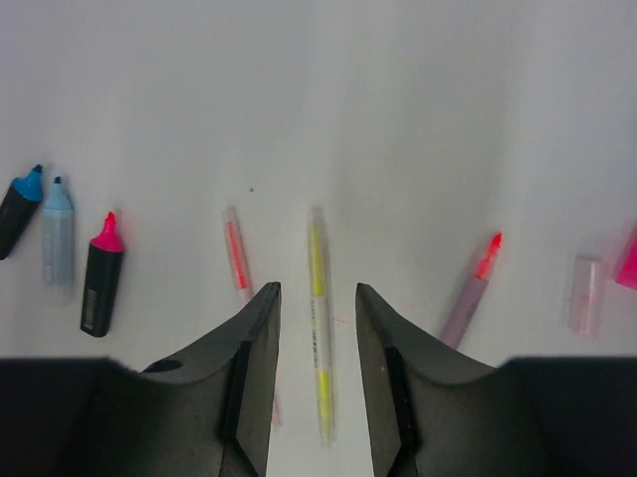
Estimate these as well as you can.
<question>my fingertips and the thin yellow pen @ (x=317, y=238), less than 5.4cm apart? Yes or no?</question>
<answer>no</answer>
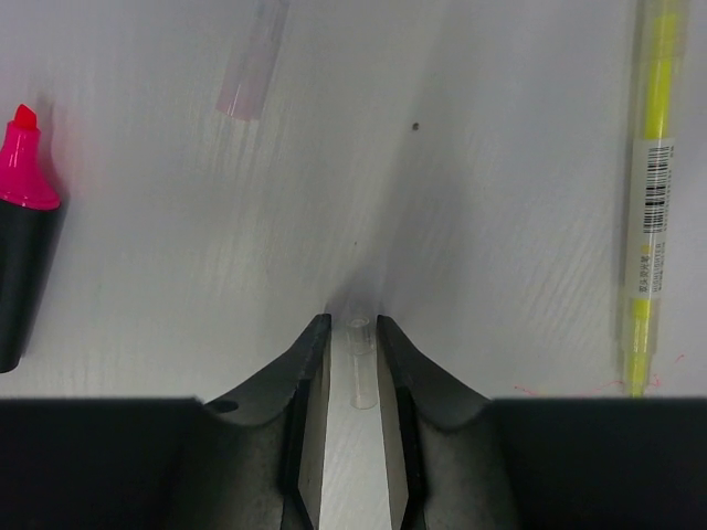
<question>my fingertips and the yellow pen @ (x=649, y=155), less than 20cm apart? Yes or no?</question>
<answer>yes</answer>
